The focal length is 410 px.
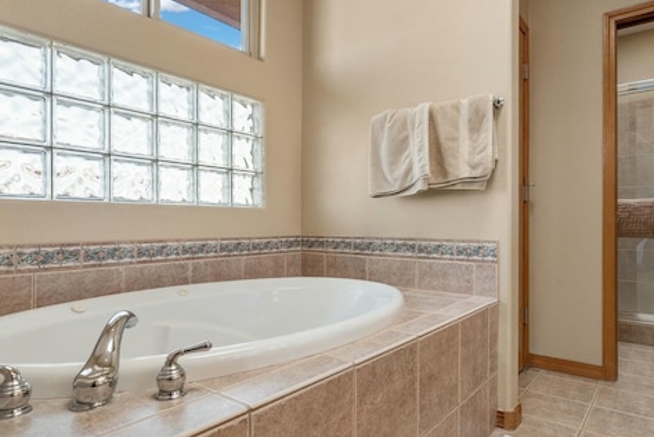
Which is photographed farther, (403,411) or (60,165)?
(60,165)

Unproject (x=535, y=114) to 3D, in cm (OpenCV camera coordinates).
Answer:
(131, -65, 246)

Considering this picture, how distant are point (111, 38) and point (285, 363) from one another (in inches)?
60.4

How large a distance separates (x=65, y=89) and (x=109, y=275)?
741 mm

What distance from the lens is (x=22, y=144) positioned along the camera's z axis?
5.11 feet

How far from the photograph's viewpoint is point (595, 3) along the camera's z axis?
90.6 inches

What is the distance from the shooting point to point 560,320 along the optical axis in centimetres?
232

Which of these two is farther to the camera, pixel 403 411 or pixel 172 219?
pixel 172 219

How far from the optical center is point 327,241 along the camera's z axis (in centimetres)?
239

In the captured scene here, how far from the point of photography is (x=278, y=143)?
95.0 inches

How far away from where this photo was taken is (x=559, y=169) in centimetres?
237

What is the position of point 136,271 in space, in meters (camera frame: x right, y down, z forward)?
(-0.80, 0.23, 1.77)

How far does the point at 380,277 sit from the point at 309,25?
5.24ft

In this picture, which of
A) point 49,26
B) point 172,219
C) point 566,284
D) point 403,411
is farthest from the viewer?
point 566,284

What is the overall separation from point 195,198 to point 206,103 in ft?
1.59

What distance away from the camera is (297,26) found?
8.33ft

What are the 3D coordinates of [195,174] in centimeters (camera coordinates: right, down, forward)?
(-64, -21, 206)

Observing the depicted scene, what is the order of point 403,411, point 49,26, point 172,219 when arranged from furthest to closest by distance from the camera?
point 172,219, point 49,26, point 403,411

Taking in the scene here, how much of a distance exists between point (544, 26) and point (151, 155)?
2.39 metres

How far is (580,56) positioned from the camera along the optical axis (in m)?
2.34

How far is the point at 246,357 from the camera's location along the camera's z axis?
89cm

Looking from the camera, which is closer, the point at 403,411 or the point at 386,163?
the point at 403,411

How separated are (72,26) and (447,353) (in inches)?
71.5
